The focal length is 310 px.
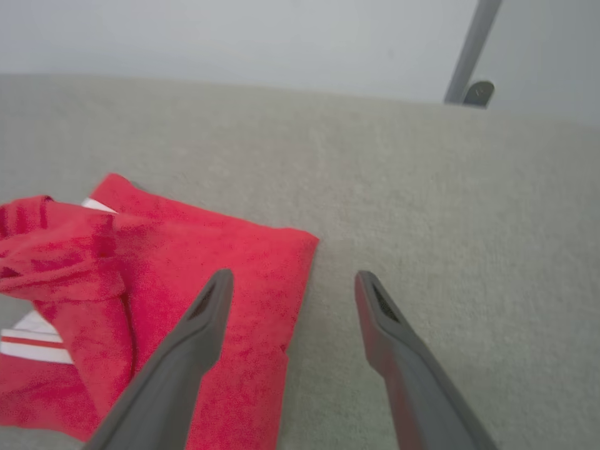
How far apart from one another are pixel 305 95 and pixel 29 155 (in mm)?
318

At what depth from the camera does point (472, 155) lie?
11.96 inches

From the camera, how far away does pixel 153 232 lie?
225 mm

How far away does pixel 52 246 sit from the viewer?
158 millimetres

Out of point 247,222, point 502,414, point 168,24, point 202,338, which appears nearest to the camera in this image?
point 202,338

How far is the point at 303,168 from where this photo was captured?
0.953 feet

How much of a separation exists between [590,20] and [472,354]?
1.914 feet

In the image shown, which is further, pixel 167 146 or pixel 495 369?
pixel 167 146

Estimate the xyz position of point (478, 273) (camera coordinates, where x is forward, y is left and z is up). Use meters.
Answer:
(0.232, -0.133, -0.036)

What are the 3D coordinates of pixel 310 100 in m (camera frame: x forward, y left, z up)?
(0.360, -0.013, 0.146)

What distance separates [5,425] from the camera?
0.594 ft

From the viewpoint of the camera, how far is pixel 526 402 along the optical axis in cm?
18.6

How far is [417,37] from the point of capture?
0.48m

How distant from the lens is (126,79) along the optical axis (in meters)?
0.41

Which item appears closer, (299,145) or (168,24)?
(299,145)

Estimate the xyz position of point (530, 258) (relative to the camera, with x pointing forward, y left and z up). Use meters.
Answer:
(0.238, -0.177, -0.026)

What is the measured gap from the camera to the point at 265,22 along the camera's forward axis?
0.50 m

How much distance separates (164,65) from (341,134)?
461 mm

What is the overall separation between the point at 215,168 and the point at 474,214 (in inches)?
9.24

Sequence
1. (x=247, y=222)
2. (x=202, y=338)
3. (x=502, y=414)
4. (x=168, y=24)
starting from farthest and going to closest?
(x=168, y=24), (x=247, y=222), (x=502, y=414), (x=202, y=338)

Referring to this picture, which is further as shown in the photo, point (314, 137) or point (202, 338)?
point (314, 137)

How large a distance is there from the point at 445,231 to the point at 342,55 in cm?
40.2

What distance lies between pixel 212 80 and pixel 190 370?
63.0cm
